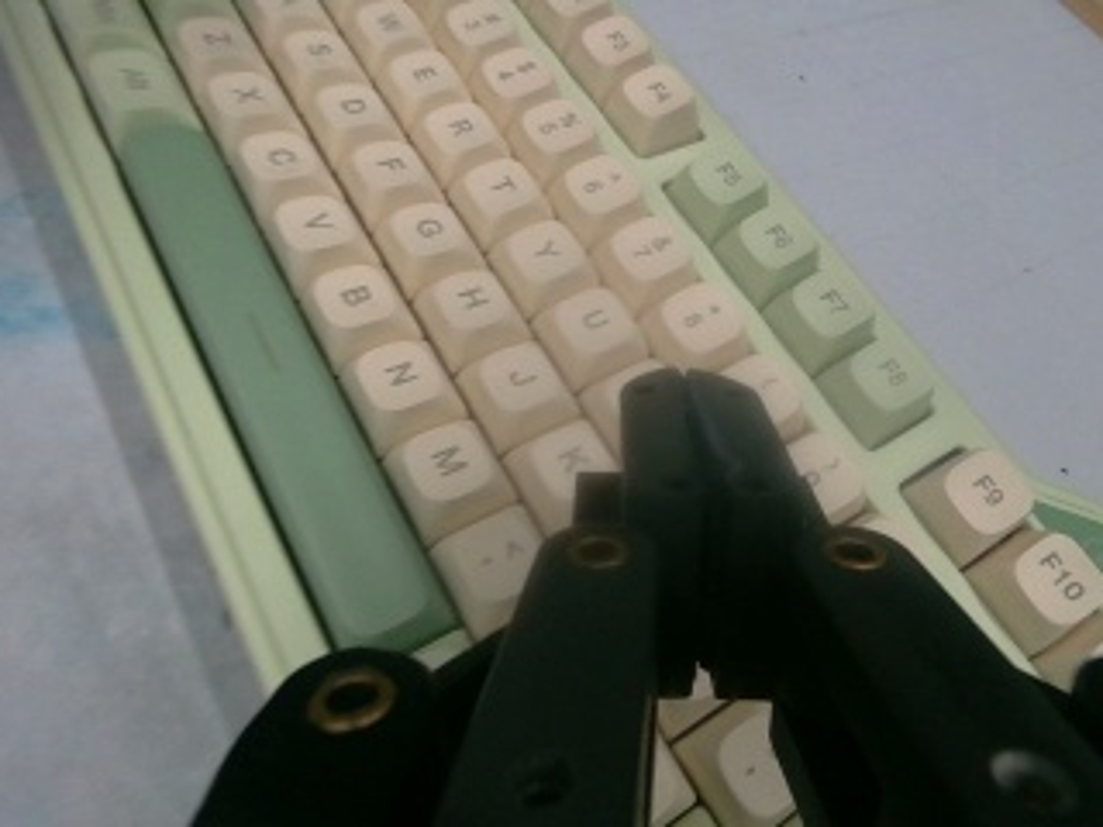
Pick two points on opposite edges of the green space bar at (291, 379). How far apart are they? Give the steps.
Actual size ≈ 1.7 cm
Edges: (230, 411), (325, 363)
Size in pixels = √((325 - 230)² + (411 - 363)²) = 106 px
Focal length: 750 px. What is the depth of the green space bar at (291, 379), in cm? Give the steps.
Distance = focal length · actual size / size in pixels = 750 · 1.7 / 106 = 12.0 cm
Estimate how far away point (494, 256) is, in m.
0.153
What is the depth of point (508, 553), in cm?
12.1
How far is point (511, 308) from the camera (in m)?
0.144
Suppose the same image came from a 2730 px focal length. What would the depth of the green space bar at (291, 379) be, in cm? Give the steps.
Distance = focal length · actual size / size in pixels = 2730 · 1.7 / 106 = 43.8 cm
